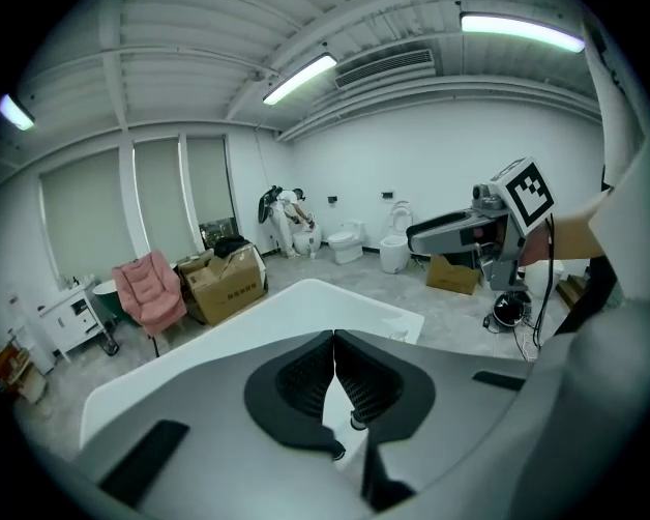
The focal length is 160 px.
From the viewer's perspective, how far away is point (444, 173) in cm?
163.7

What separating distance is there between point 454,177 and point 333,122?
220.5cm

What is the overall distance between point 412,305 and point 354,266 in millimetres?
1112

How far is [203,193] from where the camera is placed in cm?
213.7

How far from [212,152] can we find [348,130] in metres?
2.41

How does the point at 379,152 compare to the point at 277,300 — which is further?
the point at 379,152

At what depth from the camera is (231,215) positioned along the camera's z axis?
2627mm

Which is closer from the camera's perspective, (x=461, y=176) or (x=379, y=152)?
(x=461, y=176)

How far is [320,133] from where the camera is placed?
8.330 ft

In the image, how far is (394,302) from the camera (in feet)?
5.04

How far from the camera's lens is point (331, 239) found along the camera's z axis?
240.8 centimetres

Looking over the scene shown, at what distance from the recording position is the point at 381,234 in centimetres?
263.3

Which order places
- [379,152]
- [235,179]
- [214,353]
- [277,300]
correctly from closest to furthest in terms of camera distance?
[214,353], [277,300], [379,152], [235,179]

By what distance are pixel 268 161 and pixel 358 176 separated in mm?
1866

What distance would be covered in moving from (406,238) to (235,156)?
321.3 cm

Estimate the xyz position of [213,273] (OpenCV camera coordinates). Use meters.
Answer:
(-1.208, 0.155, 1.486)

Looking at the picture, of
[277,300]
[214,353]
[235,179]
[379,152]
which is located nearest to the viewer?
[214,353]

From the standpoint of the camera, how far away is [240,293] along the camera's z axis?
1.61 meters

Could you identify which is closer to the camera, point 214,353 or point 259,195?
point 214,353

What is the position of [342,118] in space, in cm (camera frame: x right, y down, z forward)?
(28.5, -244.6, 211.6)

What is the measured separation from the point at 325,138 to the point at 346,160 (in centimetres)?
66.5

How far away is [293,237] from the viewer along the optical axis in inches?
117.54

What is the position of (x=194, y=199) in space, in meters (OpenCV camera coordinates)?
(-2.174, -0.995, 2.040)
